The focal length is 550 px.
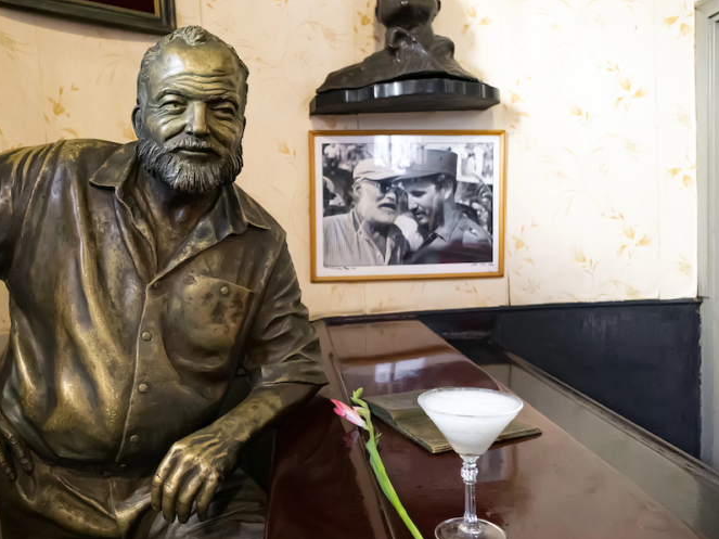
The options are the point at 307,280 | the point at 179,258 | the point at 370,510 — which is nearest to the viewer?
the point at 370,510

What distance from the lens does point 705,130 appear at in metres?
2.62

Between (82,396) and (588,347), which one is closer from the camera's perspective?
(82,396)

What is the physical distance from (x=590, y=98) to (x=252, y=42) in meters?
1.52

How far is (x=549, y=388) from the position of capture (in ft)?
5.99

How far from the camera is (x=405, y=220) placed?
96.1 inches

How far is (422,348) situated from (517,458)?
813 mm

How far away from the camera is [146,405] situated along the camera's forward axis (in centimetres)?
106

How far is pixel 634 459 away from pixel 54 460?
1.24 m

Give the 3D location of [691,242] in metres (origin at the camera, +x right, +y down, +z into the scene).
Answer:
(1.50, -0.13, 2.72)

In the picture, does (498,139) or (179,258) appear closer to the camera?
(179,258)

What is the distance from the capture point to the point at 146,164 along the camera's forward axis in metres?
1.11

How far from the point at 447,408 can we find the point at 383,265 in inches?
63.8

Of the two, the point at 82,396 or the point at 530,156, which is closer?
the point at 82,396

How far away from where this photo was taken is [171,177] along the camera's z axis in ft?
3.55

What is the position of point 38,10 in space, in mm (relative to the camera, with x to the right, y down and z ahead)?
(-1074, -868, 1703)

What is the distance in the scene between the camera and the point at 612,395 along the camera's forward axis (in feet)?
8.81

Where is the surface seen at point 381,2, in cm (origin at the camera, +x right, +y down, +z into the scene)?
(8, -104, 215)

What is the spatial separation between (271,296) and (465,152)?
1.48 meters

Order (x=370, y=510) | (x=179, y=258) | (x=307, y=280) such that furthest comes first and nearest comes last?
(x=307, y=280)
(x=179, y=258)
(x=370, y=510)

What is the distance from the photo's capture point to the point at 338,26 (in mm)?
2301

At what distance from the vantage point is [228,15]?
2145mm

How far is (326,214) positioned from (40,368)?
1449mm
